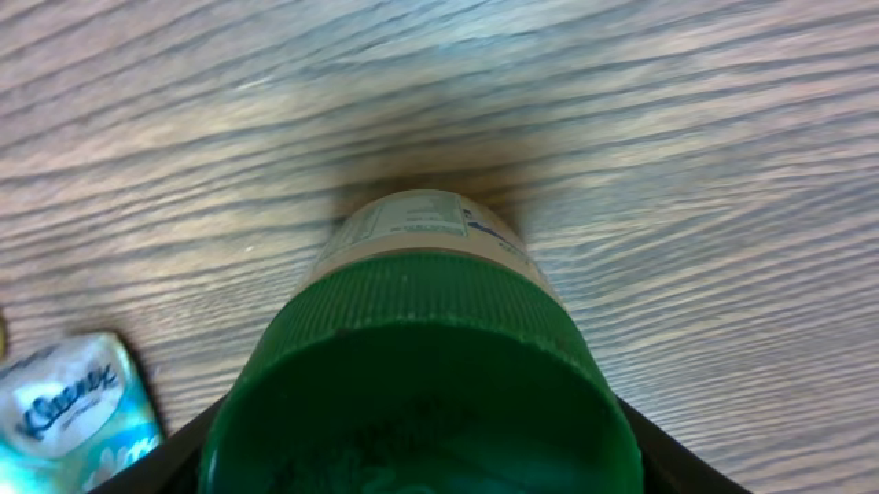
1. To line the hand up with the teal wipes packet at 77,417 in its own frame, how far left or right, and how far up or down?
0.109 m to the left; 0.032 m down.
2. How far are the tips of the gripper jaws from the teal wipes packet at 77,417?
0.117 m.
